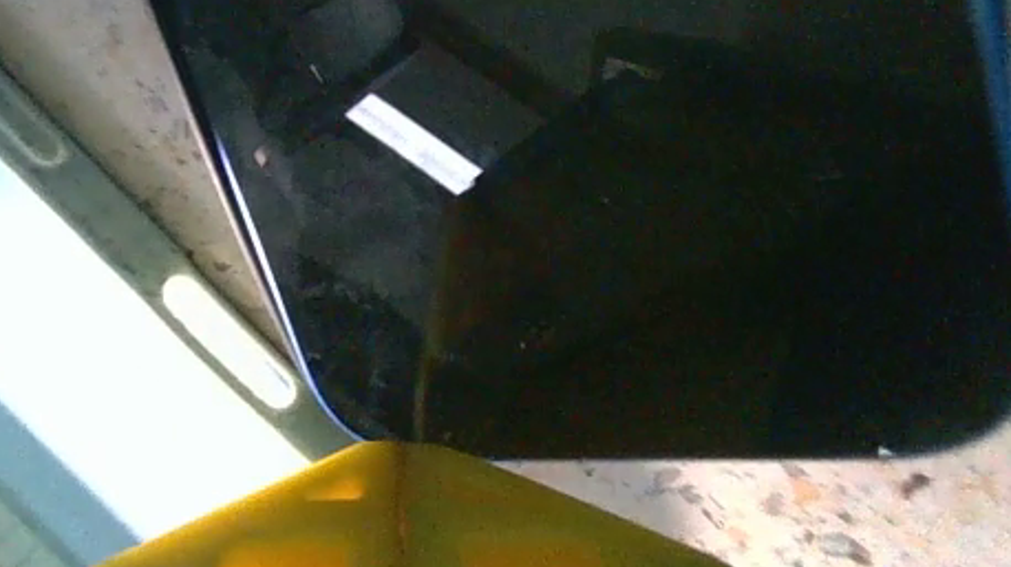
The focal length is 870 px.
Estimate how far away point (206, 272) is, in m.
0.117
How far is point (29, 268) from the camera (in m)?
0.124
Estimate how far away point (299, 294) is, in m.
0.109
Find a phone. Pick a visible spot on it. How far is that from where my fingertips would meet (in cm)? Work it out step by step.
Where the fingertips would meet: at (404, 488), depth ≈ 9.3 cm
Phone: at (577, 3), depth ≈ 8.3 cm
Ahead = object depth - fingertip depth = 8.3 - 9.3 = -1.0 cm
Right of the fingertips ≈ 1.6 cm
Down from the fingertips ≈ -5.0 cm
Straight-line distance = √(ahead² + right² + down²) = √((-1.0)² + 1.6² + (-5.0)²) = 5.3 cm
